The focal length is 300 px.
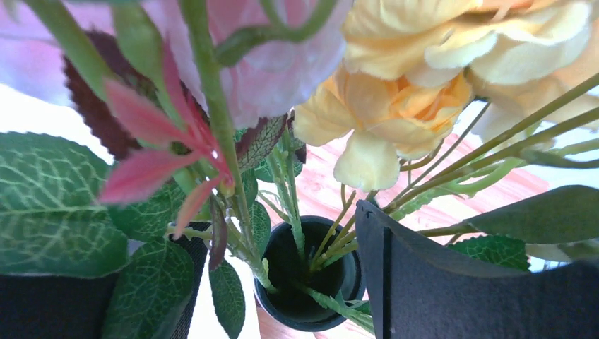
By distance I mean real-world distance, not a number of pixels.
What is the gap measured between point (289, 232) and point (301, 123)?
0.346ft

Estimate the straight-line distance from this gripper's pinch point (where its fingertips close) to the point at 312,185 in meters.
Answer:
0.278

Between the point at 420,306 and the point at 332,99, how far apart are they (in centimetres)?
6.4

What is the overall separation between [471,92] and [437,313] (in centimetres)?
6.3

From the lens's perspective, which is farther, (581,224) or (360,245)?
(360,245)

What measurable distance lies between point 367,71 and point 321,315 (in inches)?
6.54

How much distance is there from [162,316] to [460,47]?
0.108 metres

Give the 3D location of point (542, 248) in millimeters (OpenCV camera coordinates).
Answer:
(69, 23, 84)

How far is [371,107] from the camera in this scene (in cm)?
9.1

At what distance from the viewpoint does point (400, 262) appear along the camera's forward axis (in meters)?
0.084

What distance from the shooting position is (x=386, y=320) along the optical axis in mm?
95

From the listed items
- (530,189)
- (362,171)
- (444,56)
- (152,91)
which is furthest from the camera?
(530,189)

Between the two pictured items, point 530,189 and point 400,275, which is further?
point 530,189

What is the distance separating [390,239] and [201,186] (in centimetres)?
6.0

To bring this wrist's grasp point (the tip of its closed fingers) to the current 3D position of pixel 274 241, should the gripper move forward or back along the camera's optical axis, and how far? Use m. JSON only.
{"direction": "forward", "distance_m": 0.054}

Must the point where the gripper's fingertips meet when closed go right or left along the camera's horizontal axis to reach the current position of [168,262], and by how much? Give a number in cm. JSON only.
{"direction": "left", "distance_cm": 3.4}

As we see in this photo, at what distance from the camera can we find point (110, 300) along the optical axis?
6.5 cm

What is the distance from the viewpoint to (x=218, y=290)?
102 mm

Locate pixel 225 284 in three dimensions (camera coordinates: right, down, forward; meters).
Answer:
(-0.024, 0.040, 0.103)

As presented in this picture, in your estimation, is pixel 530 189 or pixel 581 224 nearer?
pixel 581 224

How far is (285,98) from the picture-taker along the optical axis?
64 mm

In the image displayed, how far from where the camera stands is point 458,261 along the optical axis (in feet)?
0.246

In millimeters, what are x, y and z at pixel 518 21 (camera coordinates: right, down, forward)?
(49, -33, 67)

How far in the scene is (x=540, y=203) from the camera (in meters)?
0.091

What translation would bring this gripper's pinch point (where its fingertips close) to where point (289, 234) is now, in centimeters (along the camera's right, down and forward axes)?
(0.1, 2.4, 5.1)

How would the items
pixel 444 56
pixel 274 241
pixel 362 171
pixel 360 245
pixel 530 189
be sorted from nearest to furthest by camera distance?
1. pixel 444 56
2. pixel 362 171
3. pixel 360 245
4. pixel 274 241
5. pixel 530 189

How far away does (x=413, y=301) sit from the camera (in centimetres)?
7.4
